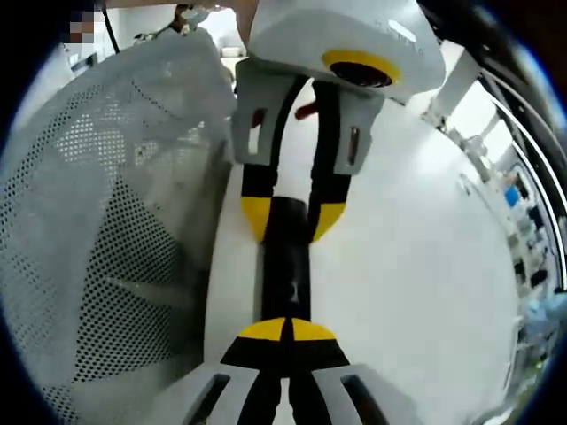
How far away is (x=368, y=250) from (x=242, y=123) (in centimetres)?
17.4

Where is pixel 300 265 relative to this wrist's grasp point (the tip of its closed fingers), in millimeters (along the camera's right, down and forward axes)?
(2, -24, 23)

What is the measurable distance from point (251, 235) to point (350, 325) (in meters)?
0.12

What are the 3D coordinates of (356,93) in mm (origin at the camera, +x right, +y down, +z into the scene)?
(45, -83, 88)

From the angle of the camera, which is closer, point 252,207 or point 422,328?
point 252,207

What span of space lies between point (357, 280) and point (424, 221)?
0.17m

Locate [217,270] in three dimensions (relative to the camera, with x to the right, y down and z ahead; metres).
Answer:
(-0.057, 0.037, 0.149)

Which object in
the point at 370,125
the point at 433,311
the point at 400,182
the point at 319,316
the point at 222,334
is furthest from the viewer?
the point at 400,182

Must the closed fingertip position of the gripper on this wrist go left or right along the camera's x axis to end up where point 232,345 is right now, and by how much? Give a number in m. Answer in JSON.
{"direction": "left", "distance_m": 0.035}

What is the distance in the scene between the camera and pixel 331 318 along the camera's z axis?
5.90 inches

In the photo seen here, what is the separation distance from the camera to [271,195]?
0.426 feet

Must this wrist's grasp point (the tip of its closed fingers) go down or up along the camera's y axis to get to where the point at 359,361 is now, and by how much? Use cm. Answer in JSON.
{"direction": "down", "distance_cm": 7.2}

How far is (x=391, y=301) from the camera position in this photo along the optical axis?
0.549ft

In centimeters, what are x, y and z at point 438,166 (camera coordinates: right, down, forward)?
(41.7, -16.5, 36.2)

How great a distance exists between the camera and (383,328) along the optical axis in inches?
5.99

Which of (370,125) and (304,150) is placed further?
(304,150)

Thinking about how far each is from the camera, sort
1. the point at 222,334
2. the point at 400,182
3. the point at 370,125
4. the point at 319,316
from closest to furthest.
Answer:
the point at 370,125 < the point at 222,334 < the point at 319,316 < the point at 400,182

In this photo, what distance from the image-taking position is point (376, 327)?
5.98 inches

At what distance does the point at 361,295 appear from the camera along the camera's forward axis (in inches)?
6.50

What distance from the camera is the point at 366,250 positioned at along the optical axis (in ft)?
0.62

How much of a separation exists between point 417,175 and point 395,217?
162mm

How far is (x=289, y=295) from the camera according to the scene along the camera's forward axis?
0.440 feet

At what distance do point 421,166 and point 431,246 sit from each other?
8.45 inches

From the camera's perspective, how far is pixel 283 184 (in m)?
0.20

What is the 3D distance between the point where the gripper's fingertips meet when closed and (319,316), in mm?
37

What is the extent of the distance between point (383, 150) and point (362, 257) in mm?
234
